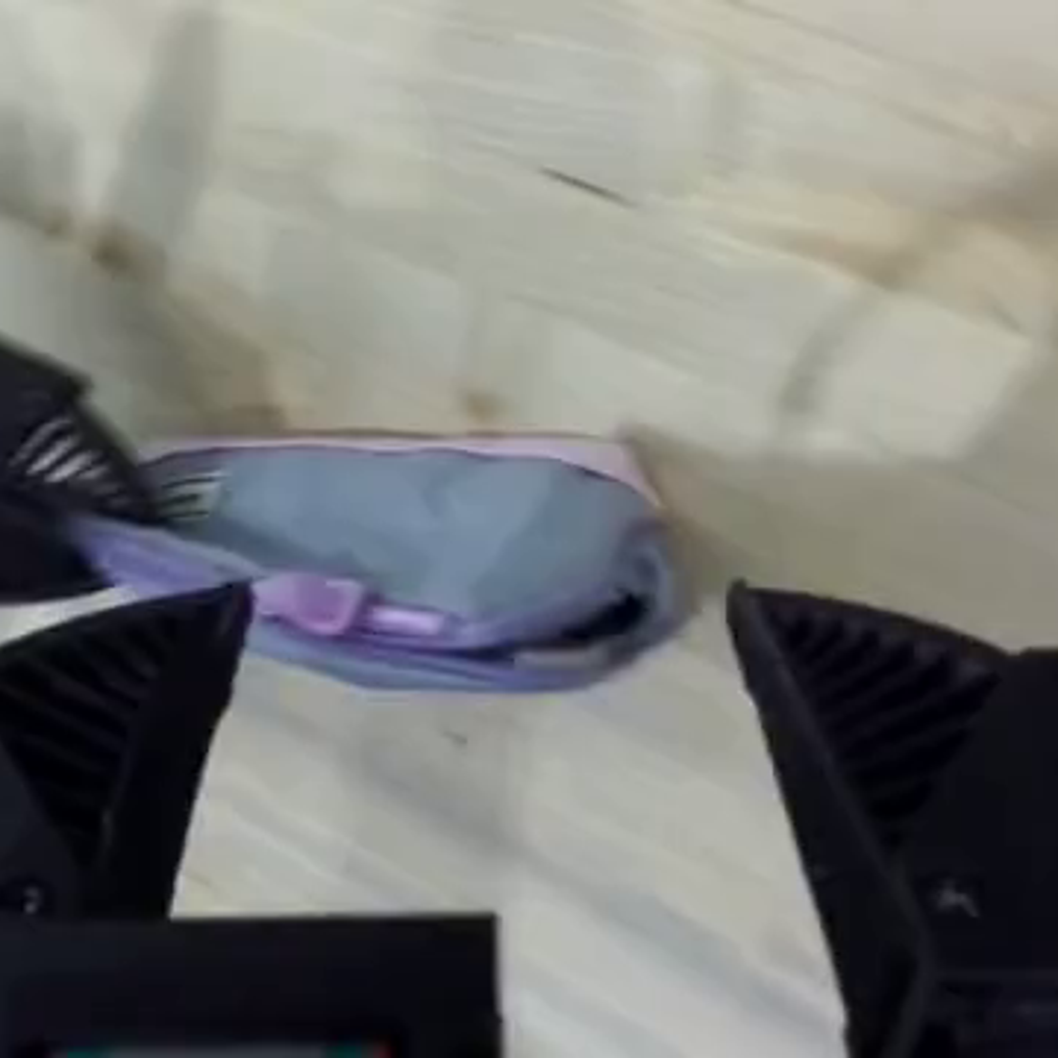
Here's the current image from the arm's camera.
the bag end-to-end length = 18.8 cm
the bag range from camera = 31.8 cm
